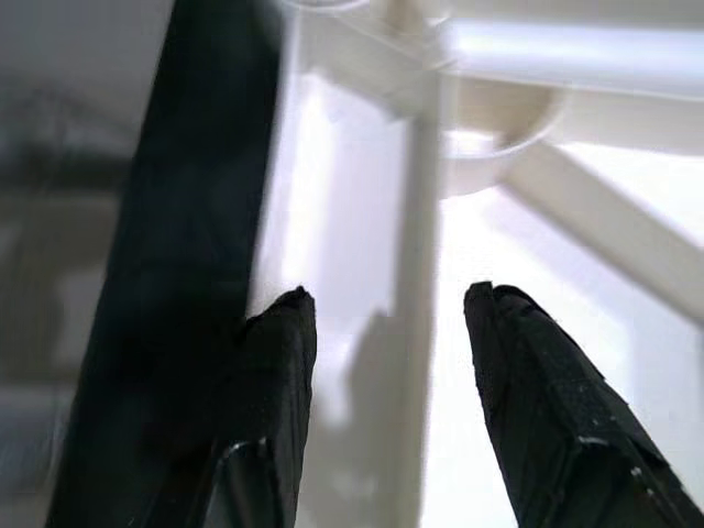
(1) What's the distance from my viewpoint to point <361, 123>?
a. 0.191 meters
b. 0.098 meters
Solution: a. 0.191 meters
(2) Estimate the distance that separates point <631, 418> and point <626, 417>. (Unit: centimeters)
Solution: 0.2 centimeters
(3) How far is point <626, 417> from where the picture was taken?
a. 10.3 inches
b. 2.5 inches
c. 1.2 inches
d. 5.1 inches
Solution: b. 2.5 inches
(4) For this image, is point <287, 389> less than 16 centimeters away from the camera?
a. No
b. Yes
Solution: b. Yes
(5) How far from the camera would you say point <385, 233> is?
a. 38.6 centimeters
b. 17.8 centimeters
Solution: b. 17.8 centimeters
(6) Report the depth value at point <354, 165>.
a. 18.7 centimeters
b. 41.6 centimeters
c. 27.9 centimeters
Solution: a. 18.7 centimeters
